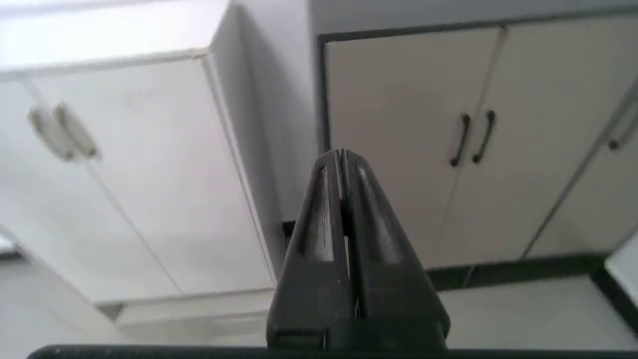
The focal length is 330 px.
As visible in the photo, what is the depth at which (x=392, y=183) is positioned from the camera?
2.407 feet

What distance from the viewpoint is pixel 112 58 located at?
45.9 cm

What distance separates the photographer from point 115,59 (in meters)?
0.461

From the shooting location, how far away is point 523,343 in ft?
3.265

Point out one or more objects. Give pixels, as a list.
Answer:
- white cabinet [130,160]

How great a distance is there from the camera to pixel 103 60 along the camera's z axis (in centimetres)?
46.0
